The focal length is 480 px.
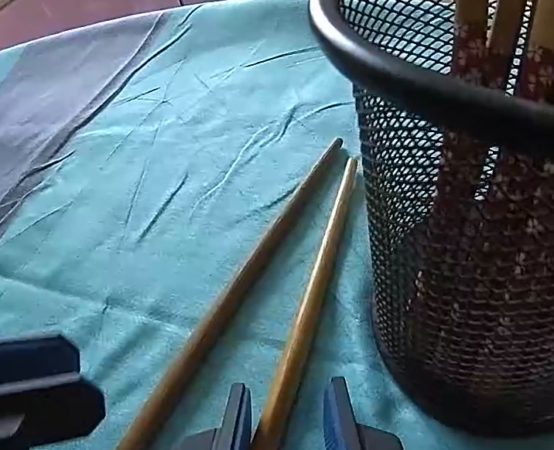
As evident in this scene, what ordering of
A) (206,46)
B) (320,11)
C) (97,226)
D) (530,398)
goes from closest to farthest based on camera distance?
(320,11), (530,398), (97,226), (206,46)

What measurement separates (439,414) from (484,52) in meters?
0.087

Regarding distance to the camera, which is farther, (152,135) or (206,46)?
(206,46)

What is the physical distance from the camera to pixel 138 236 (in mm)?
179

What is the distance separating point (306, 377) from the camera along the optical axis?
0.125m

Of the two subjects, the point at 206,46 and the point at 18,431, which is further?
the point at 206,46

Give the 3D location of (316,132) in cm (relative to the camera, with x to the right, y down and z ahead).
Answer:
(1.7, -3.9, 19.8)

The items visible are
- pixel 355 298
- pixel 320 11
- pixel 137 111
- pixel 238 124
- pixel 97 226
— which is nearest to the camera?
pixel 320 11

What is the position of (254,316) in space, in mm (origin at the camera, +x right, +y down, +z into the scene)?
(-7, 28, 143)

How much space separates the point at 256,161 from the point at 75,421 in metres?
0.126

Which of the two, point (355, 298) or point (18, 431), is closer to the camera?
point (18, 431)

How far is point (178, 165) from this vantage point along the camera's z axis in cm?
20.4

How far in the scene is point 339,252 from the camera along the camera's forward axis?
15.3cm

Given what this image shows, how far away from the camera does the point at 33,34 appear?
694 mm

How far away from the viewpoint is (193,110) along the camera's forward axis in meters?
0.232

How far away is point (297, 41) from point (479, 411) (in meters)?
0.219

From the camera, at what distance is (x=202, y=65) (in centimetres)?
26.4

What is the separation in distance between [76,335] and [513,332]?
138 mm

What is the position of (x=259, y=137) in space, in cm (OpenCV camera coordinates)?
(-0.8, -3.8, 20.5)

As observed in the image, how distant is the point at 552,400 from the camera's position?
0.294ft

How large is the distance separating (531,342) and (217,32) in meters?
0.261

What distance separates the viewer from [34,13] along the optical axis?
68.4cm

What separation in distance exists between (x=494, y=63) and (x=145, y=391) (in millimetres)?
128
